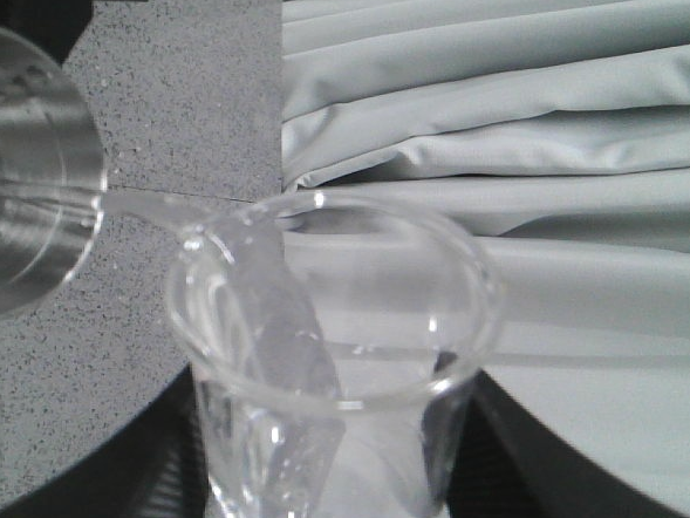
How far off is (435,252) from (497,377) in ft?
1.387

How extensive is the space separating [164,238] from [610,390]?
1.299 ft

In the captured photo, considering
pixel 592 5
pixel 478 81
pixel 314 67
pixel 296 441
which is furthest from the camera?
pixel 314 67

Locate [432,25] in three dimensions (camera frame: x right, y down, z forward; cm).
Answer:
(7.7, -20.4, 49.7)

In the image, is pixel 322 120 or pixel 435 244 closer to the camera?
pixel 435 244

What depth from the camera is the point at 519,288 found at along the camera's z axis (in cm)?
49.0

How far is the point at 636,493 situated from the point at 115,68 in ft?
1.149

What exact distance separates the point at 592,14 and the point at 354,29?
20.2cm

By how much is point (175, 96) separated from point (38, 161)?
324mm

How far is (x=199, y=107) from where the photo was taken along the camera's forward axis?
16.68 inches

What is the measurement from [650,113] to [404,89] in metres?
0.204

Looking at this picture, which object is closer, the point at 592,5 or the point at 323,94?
the point at 592,5

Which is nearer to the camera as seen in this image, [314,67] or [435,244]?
[435,244]

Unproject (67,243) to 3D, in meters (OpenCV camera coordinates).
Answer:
(-0.046, -0.003, 0.096)

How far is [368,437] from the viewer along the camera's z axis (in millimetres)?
73

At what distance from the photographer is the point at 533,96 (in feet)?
1.496

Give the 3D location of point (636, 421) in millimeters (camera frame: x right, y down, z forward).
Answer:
(248, 138, 501)

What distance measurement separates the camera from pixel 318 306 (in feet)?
0.422

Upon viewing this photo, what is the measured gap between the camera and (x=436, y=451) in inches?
3.11

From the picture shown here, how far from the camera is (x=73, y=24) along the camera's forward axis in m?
0.111

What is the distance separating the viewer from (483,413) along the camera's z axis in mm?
90

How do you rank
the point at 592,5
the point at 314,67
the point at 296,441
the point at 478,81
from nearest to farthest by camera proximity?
the point at 296,441, the point at 592,5, the point at 478,81, the point at 314,67

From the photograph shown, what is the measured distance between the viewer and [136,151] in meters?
0.360
